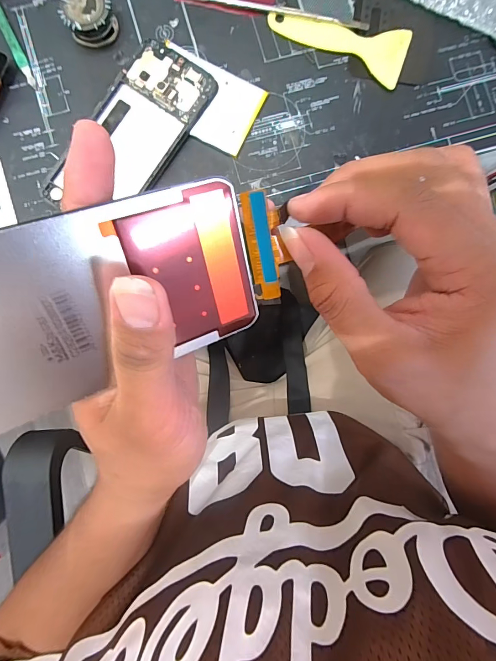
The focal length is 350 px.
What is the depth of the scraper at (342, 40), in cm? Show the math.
Edges: (267, 23), (411, 40)
Physical span across the line of sight ≈ 12.7 cm
Apparent span = √((411 - 267)² + (40 - 23)²) = 145 px
Distance = focal length × physical span / apparent span = 350 × 12.7 / 145 = 30.7 cm
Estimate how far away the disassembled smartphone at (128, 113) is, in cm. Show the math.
Edges: (166, 44), (53, 204)
Physical span across the line of sight ≈ 16.2 cm
Apparent span = √((166 - 53)² + (204 - 44)²) = 196 px
Distance = focal length × physical span / apparent span = 350 × 16.2 / 196 = 28.9 cm
